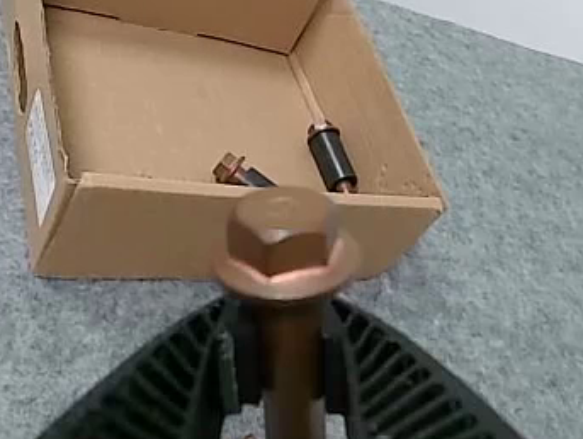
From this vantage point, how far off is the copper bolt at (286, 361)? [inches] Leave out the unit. 4.7
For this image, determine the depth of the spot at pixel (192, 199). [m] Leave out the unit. 0.312
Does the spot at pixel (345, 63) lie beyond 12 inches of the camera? yep
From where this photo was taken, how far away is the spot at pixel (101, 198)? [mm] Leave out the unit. 298
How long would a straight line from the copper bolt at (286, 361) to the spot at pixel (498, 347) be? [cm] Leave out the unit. 33.2
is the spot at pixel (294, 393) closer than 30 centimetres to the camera yep
